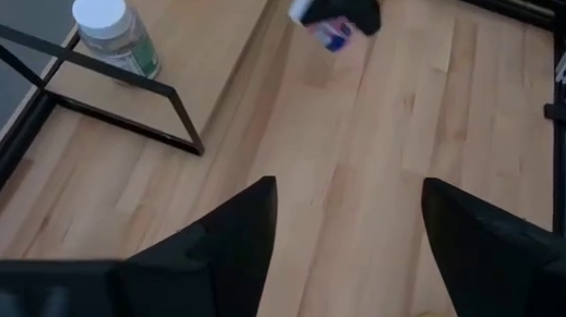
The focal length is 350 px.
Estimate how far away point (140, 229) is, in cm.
43.0
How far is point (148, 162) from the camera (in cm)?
46.0
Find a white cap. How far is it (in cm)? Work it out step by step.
Position in the image: (100, 12)
Edges: (79, 26), (123, 1)
Size in pixels = sqrt((123 - 79)^2 + (26 - 1)^2) = 51 px
Actual size: about 4.9 cm
Depth = focal length * actual size / size in pixels = 350 * 4.9 / 51 = 33.6 cm
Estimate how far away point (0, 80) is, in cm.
129.7
